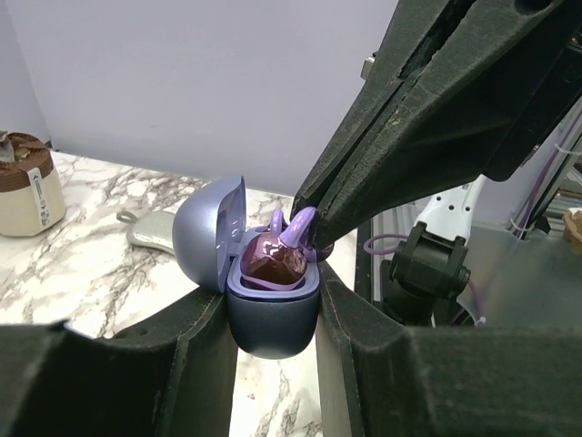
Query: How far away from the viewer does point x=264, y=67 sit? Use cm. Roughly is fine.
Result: 64 centimetres
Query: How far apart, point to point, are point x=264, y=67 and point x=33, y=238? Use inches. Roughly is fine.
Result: 19 inches
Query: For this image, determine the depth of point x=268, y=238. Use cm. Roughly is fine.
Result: 10 centimetres
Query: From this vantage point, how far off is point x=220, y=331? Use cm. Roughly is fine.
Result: 9 centimetres
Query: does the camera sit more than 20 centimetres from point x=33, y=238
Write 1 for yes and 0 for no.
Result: 1
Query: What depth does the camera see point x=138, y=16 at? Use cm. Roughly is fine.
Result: 62 centimetres
